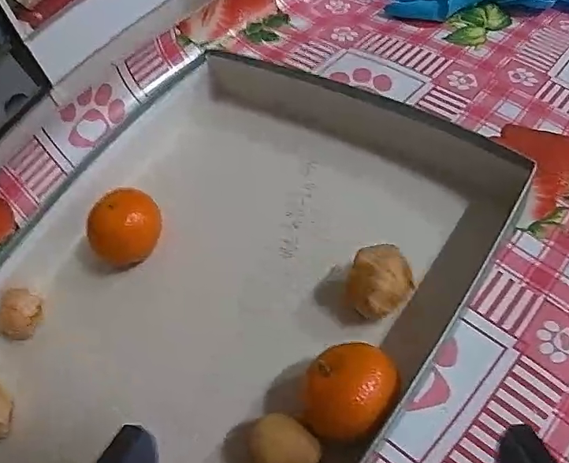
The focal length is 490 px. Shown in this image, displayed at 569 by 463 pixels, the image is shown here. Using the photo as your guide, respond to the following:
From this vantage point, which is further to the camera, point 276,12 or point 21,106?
point 21,106

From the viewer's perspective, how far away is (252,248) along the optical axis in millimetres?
236

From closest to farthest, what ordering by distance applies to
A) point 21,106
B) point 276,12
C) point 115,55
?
point 276,12 < point 21,106 < point 115,55

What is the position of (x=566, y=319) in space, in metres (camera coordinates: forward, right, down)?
(0.183, 0.123, 0.035)

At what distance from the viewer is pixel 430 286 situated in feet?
0.670

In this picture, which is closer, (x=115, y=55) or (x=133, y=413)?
(x=133, y=413)

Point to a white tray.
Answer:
(494, 237)

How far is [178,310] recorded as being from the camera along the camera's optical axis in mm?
225

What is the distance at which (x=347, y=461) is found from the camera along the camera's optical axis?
168mm

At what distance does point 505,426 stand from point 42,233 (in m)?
0.251

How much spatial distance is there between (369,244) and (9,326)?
0.638ft

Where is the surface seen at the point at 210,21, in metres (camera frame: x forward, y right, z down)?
(0.326, -0.055, -0.153)

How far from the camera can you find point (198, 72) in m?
0.295

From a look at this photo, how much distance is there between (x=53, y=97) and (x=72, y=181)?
135.0 cm

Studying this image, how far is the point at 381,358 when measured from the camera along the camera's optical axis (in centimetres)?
16.2

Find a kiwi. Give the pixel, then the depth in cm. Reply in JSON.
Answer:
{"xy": [285, 446], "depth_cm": 15.7}

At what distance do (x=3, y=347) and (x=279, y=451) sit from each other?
0.180 m

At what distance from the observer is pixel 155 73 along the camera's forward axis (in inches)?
12.48

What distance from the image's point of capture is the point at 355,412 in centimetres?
15.3
